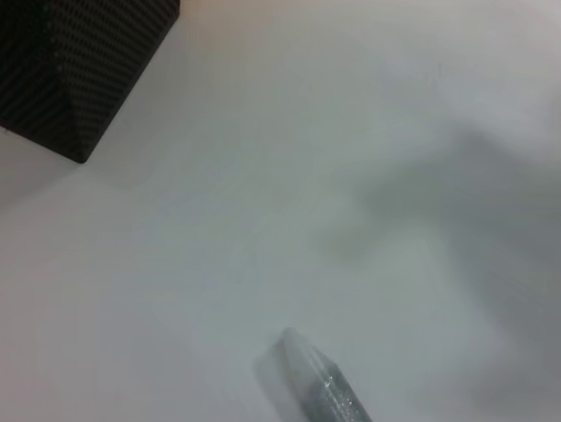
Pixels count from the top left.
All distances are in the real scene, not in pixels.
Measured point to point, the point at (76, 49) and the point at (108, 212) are 60 mm apart.
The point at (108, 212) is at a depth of 216 mm.
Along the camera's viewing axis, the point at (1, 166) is 215 mm out.
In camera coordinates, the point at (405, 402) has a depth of 207 mm.
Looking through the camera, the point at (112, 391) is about 194 mm away.
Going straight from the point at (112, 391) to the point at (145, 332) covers 20 mm.
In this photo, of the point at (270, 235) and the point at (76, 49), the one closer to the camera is the point at (76, 49).
